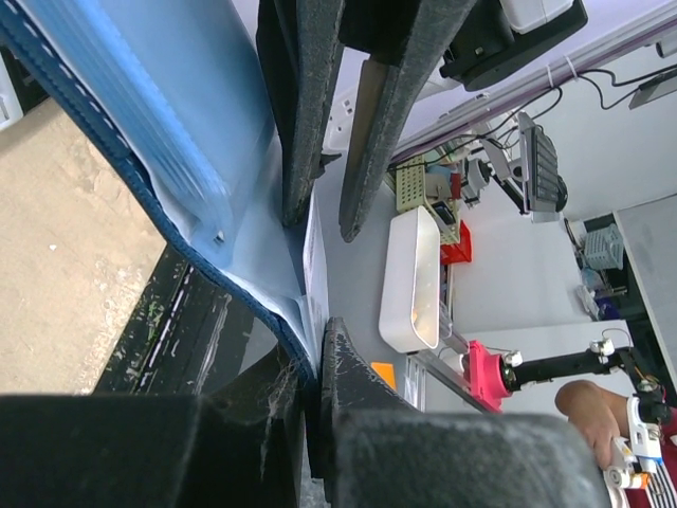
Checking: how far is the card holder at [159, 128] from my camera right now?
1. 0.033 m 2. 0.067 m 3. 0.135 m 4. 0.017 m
2.
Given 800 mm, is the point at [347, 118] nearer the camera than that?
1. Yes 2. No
1.
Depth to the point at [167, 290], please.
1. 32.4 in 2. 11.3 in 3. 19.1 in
3.
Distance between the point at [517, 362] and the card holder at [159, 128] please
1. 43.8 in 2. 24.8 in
1.
